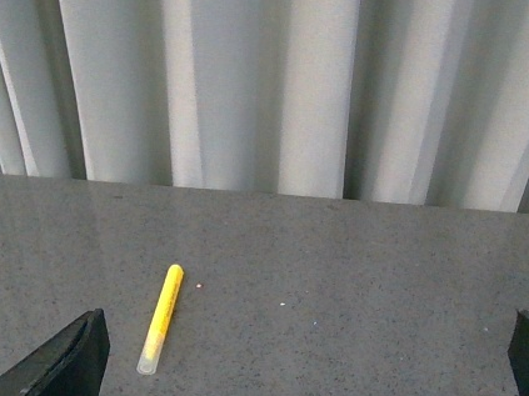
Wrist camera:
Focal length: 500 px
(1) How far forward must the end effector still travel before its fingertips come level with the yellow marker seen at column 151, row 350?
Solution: 23.1 cm
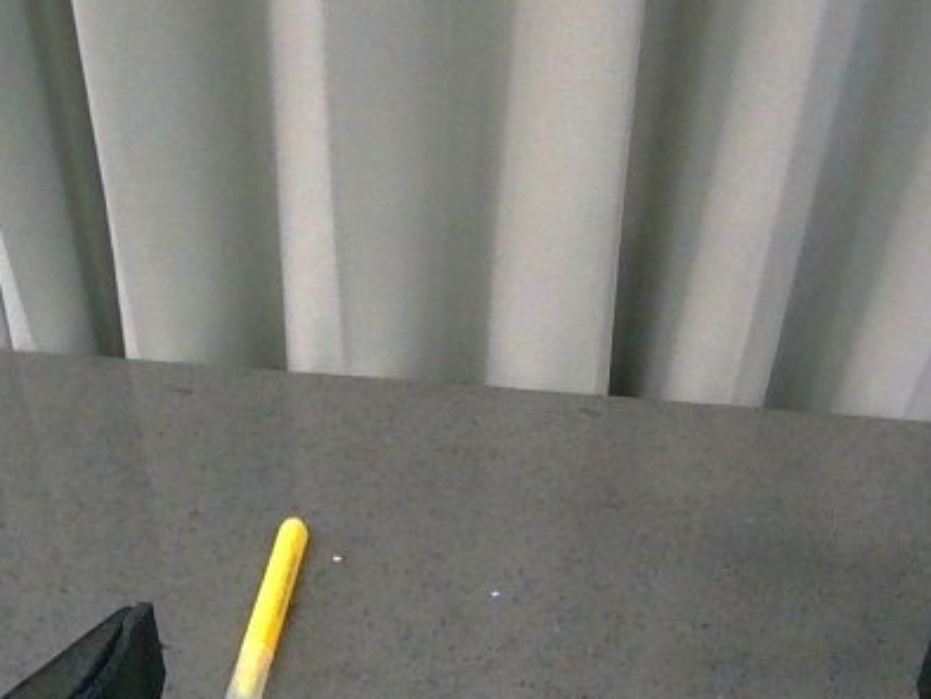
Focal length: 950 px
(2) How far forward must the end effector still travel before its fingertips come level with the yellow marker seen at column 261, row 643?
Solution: 25.2 cm
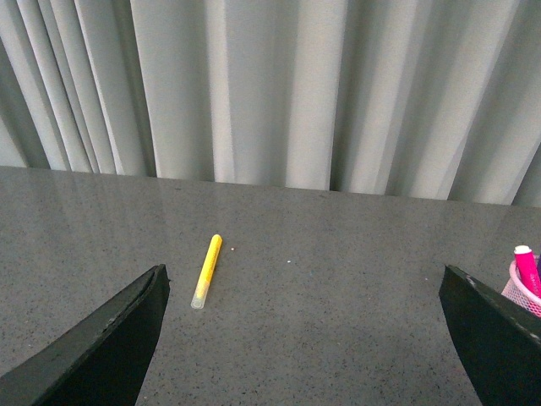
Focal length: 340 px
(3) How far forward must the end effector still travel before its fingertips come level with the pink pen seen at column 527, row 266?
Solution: 18.4 cm
